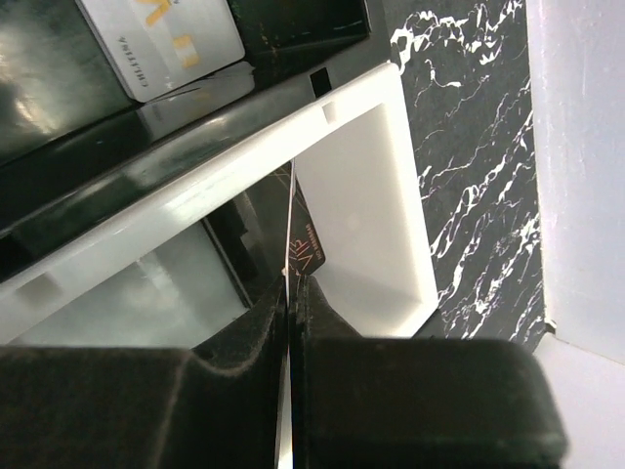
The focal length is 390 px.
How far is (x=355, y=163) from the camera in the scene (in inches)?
6.28

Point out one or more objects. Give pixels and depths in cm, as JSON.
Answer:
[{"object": "tray", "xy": [363, 195], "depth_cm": 16.8}, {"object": "dark card", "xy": [304, 247], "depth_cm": 21.7}]

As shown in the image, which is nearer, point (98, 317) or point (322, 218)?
point (98, 317)

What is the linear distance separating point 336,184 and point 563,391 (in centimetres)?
61.4

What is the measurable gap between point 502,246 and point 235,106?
0.40 m

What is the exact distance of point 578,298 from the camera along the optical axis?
1.819 ft

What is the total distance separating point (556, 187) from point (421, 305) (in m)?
0.38

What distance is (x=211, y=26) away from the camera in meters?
0.16

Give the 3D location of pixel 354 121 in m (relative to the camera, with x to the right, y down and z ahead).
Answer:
(0.016, -0.044, 0.146)

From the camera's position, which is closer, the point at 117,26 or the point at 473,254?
the point at 117,26

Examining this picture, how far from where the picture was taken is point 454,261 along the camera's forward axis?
360 mm

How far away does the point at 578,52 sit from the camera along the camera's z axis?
0.35 metres

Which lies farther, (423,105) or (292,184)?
(423,105)

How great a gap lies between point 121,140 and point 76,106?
1.80 inches

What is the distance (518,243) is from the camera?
0.45 m

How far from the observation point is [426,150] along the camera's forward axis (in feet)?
0.95

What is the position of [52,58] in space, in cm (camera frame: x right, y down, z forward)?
(-8.8, -6.1, 12.9)

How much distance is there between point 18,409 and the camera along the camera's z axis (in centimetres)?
3.0
